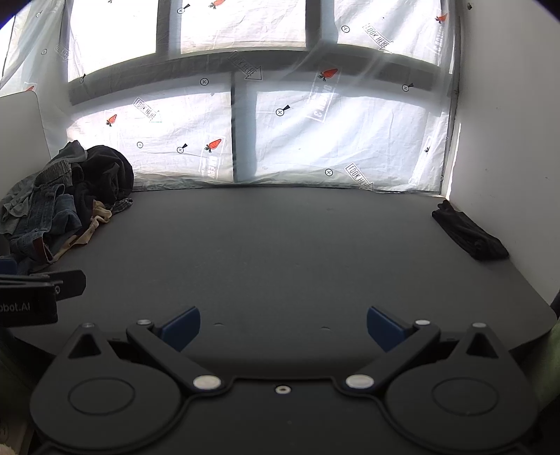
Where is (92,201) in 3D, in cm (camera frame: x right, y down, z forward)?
(-64.0, -14.1, 68.1)

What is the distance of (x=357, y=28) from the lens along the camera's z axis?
2.099 feet

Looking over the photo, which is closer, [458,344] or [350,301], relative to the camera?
[458,344]

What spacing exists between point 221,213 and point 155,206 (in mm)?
261

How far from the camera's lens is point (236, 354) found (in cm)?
37.2

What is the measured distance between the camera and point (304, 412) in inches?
1.84

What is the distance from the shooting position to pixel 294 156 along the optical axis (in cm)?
91.6

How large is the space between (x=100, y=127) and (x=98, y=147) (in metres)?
0.12

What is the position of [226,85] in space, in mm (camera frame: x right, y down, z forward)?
(-201, -542, 754)

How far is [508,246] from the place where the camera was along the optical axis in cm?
58.8

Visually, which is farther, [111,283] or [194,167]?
[194,167]

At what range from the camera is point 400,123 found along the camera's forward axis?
0.83 meters

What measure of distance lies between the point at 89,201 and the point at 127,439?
908 millimetres

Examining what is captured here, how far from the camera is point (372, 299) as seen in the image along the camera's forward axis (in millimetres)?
478

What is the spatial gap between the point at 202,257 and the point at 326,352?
35.0 centimetres

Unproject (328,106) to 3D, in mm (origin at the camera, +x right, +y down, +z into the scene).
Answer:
(149, -478, 808)

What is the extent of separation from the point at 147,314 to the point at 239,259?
239mm

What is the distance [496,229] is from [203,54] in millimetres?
1144

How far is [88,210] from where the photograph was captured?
2.137 feet

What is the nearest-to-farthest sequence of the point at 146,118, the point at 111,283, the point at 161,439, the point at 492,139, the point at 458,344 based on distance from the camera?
the point at 161,439
the point at 458,344
the point at 111,283
the point at 492,139
the point at 146,118

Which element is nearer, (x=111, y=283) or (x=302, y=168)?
(x=111, y=283)

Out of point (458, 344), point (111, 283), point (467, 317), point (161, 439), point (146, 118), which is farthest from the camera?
point (146, 118)

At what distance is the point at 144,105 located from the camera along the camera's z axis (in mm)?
770
